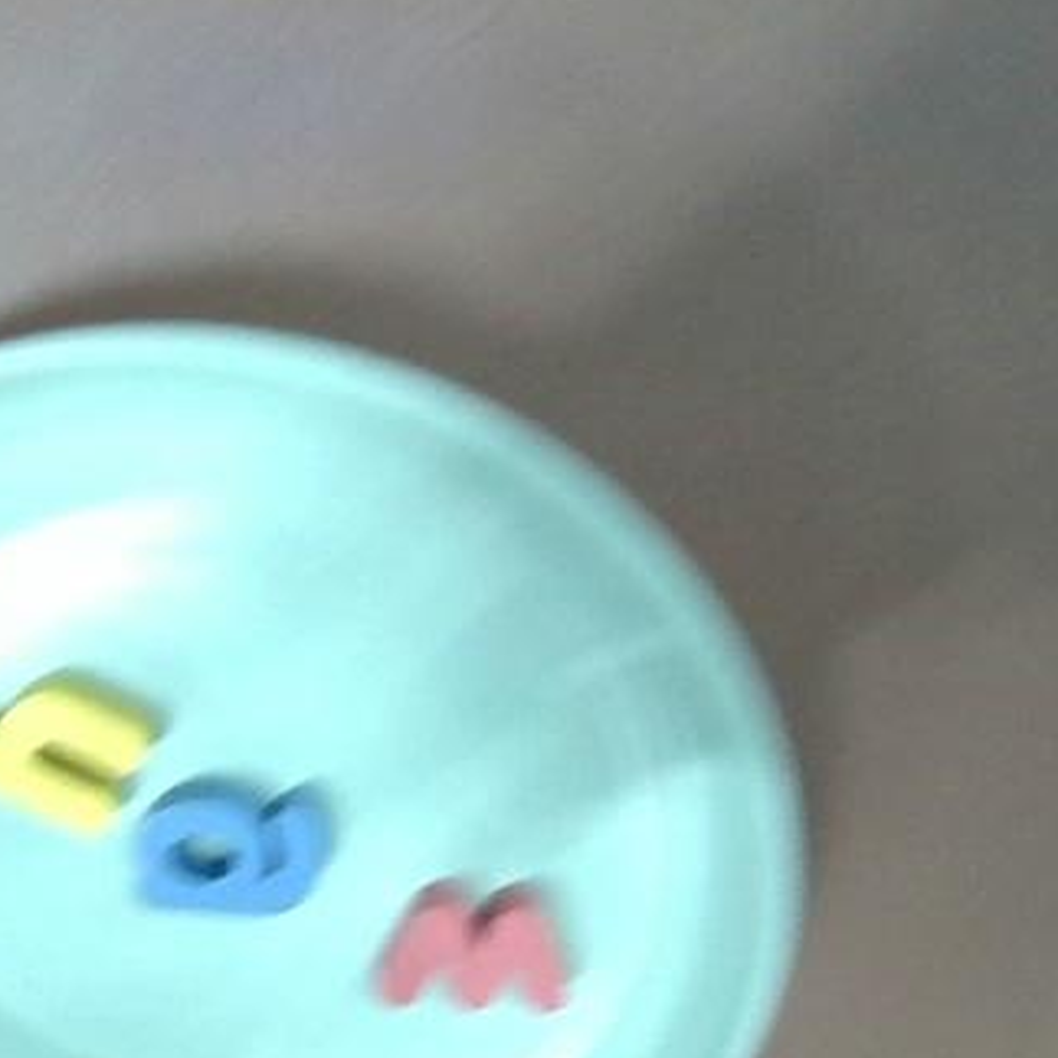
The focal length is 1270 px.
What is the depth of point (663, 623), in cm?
19.2
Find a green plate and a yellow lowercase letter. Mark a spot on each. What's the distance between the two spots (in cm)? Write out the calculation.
Green plate: pixel (263, 529), depth ≈ 20.3 cm
Yellow lowercase letter: pixel (54, 748), depth ≈ 22.1 cm
Offset in the image plane ≈ 5.2 cm
Depth offset = 22.1 - 20.3 = 1.8 cm
Total distance = √(offset in the image plane² + depth offset²) = √(5.2² + 1.8²) = 5.5 cm
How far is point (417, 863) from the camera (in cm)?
23.2
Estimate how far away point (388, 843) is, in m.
0.230
